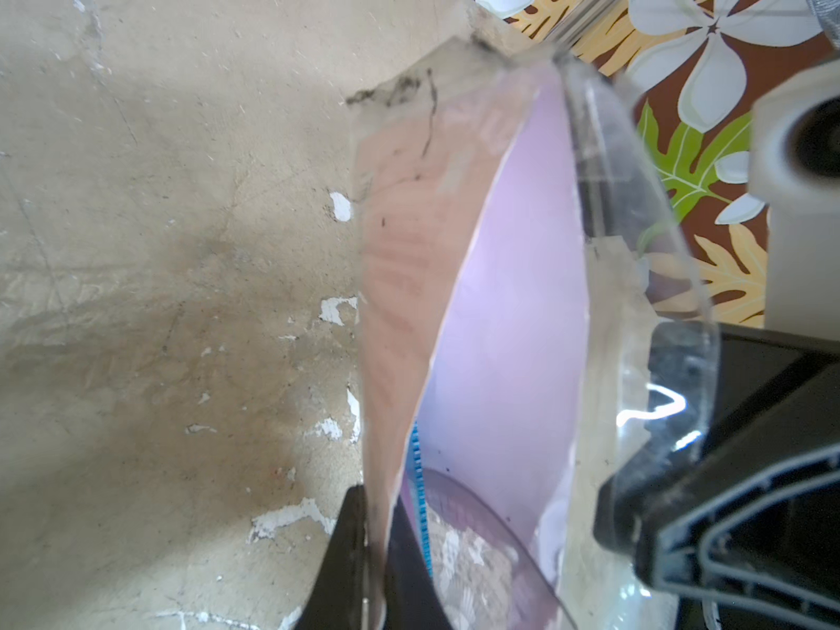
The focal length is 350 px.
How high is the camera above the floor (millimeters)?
179 millimeters
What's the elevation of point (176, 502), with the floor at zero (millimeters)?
0 millimeters
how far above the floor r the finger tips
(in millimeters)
90 millimeters
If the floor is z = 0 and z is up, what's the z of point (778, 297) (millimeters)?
165 millimeters
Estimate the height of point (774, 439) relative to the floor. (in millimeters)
159 millimeters
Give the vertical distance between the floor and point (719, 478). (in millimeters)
150 millimeters
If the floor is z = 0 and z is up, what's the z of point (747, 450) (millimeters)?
155 millimeters
